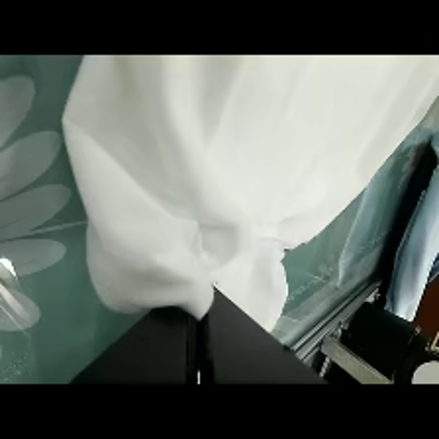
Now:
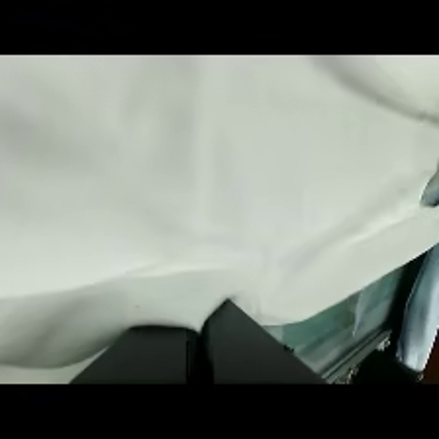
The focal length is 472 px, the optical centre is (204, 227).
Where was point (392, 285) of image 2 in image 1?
[384, 229]
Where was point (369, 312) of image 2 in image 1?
[359, 260]
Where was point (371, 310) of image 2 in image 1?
[361, 258]
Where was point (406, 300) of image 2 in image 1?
[396, 250]
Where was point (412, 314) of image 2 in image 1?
[403, 263]
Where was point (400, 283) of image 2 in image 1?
[391, 228]
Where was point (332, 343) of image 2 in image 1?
[319, 297]
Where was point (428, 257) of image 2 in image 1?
[422, 198]
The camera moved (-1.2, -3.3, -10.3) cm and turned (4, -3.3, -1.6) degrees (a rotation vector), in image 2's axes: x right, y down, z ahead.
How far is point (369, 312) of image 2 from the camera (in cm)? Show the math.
In image 1: (359, 260)
Lens distortion: small
Corrected for the turn = (359, 260) rotated by (-4, 3.3, 1.6) degrees = (390, 299)
Disparity in x = 390 - 369 = 21 px
Pixels from centre = 390 - 204 = 186 px
Depth = (focal length * move right - pixels from centre * move ahead) / disparity = (472 * (-1.2) - 186 * (-10.3)) / 21 = (-566.4 - (-1915.8)) / 21 = 1349.4 / 21 = 64.3 cm
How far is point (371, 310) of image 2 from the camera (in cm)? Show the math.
In image 1: (361, 258)
Lens distortion: small
Corrected for the turn = (361, 258) rotated by (-4, 3.3, 1.6) degrees = (392, 297)
Disparity in x = 392 - 371 = 21 px
Pixels from centre = 392 - 204 = 188 px
Depth = (focal length * move right - pixels from centre * move ahead) / disparity = (472 * (-1.2) - 188 * (-10.3)) / 21 = (-566.4 - (-1936.4)) / 21 = 1370 / 21 = 65.2 cm
